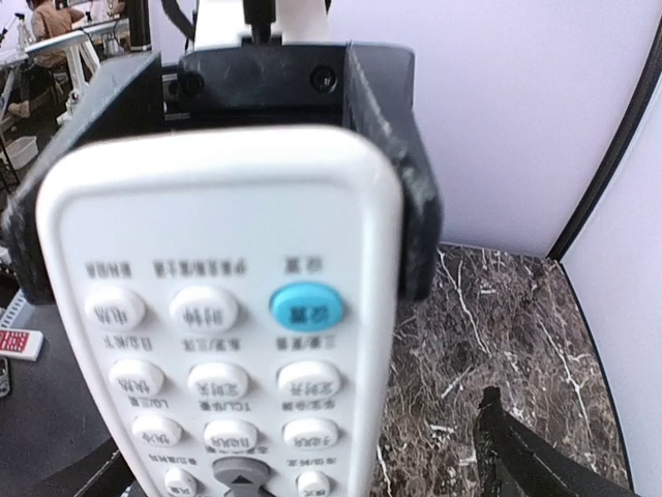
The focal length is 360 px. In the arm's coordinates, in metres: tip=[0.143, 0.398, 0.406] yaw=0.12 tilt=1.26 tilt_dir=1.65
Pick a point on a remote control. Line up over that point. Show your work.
Remote control: pixel (223, 263)
Going straight down, the gripper lands at: (322, 429)
Gap right in the image ≈ -0.020 m
Gap up in the image ≈ -0.003 m
Image right, in the arm's axes = (cos(yaw), sin(yaw)) = (cos(0.12), sin(0.12)) = (0.993, 0.120)
Image up, in the arm's axes = (-sin(yaw), cos(yaw)) = (-0.120, 0.993)
Move = gap right × image right + gap up × image up = -0.020 × (0.993, 0.120) + (-0.003) × (-0.120, 0.993) = (-0.019, -0.005) m
New position = tip + move = (0.143, 0.398) + (-0.019, -0.005) = (0.124, 0.393) m
Length of the move = √((-0.019)² + (-0.005)²) = 0.01965 m
Lined up already (within 0.02 m)? 0.01965 < 0.02, so yes
